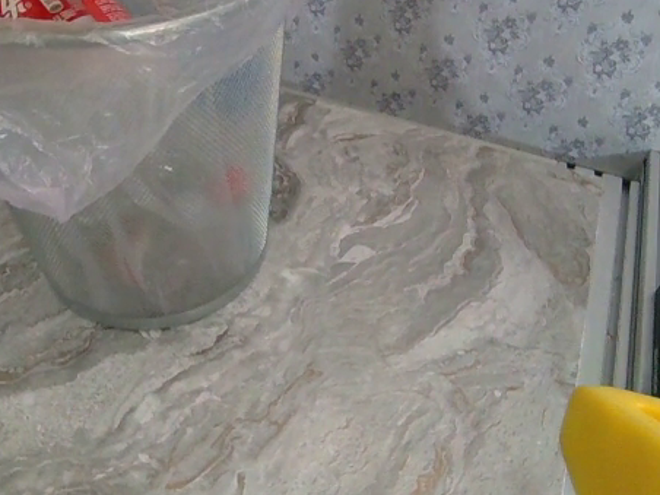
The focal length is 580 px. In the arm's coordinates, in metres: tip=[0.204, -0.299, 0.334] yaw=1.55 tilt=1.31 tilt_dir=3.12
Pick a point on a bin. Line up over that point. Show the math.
Bin: pixel (175, 203)
Going straight down, the gripper lands: below the image
Gap right in the image: about -0.071 m
Gap up in the image: about 0.258 m
Image right, in the arm's axes = (cos(yaw), sin(yaw)) = (cos(1.55), sin(1.55)) = (0.021, 1.000)
Image up, in the arm's axes = (-sin(yaw), cos(yaw)) = (-1.000, 0.021)
Move = gap right * image right + gap up * image up = -0.071 * (0.021, 1.000) + 0.258 * (-1.000, 0.021) = (-0.259, -0.066) m
Target = tip + move = (0.204, -0.299) + (-0.259, -0.066) = (-0.055, -0.365) m
Length of the move = sqrt((-0.259)^2 + (-0.066)^2) = 0.267 m
Lined up before moving (within 0.02 m)? 0.267 >= 0.02, so no
